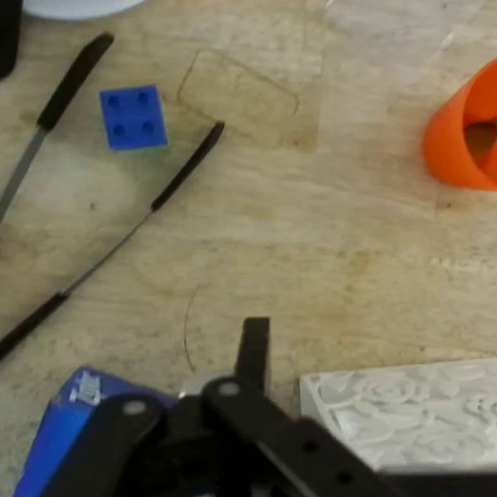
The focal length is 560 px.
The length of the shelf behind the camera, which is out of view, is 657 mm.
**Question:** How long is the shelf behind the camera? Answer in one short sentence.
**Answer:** The shelf behind the camera is 657 mm long.

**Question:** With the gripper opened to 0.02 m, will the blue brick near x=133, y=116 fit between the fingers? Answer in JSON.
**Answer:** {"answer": false}

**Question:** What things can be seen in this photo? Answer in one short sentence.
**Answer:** There is a blue toy brick, an orange cup, a pair of thin metal arms with black ends, a blue package, a white box with a raised floral pattern, part of a white round object and a black gripper.

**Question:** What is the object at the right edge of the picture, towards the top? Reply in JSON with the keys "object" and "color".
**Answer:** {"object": "cup", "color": "orange"}

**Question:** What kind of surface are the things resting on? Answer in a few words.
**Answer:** A worn, light wooden surface

